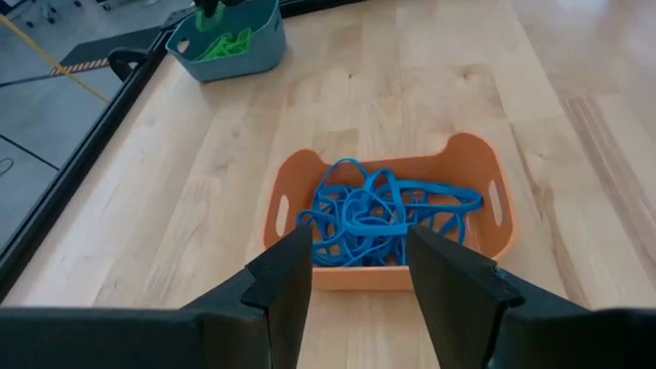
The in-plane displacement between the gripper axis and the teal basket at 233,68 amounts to 5.7 inches to the left and 2.2 inches up.
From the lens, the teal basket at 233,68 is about 17.7 inches away.
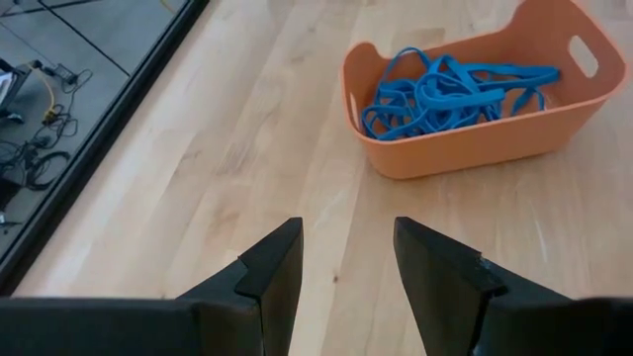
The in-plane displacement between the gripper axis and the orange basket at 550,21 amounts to 5.8 inches to the right and 3.3 inches up.
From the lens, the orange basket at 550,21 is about 8.5 inches away.
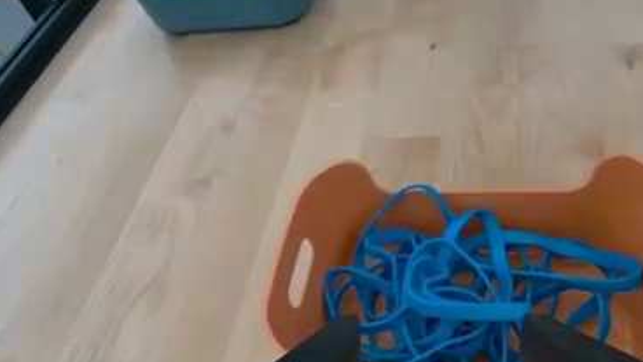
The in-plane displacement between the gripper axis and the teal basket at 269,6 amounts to 4.0 inches to the left and 3.3 inches up.
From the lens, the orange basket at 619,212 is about 9.6 inches away.
